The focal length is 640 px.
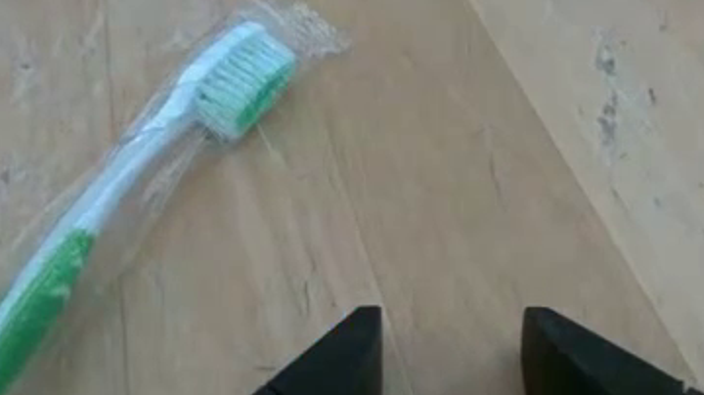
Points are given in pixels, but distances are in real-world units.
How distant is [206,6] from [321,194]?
7.1cm

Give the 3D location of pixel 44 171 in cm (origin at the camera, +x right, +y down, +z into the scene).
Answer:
(-6.5, -0.5, 13.9)

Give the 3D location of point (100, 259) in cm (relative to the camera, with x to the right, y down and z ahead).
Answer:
(-4.8, 1.2, 12.5)

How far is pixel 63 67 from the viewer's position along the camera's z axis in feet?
0.522

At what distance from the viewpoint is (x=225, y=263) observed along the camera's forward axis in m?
0.123

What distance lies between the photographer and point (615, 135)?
138 mm

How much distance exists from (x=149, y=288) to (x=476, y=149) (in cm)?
7.3

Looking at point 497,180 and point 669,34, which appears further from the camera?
point 669,34

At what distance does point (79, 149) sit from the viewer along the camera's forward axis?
14.2cm

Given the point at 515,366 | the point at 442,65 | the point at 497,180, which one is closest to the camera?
the point at 515,366

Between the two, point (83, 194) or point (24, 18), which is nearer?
point (83, 194)

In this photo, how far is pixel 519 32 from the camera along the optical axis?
16.0cm

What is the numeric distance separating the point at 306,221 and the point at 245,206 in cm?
1.3

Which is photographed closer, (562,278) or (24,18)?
(562,278)

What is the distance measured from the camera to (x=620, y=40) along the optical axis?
0.157 meters

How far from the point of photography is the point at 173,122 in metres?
0.141

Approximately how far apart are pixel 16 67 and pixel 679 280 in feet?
0.517

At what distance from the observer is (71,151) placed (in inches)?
5.60

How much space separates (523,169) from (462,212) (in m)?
0.018

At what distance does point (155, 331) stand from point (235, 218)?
1.07 inches

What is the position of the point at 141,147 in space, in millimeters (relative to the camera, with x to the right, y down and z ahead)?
(-45, -11, 140)

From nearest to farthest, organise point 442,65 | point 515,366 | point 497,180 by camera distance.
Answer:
point 515,366
point 497,180
point 442,65

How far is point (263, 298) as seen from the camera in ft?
0.388
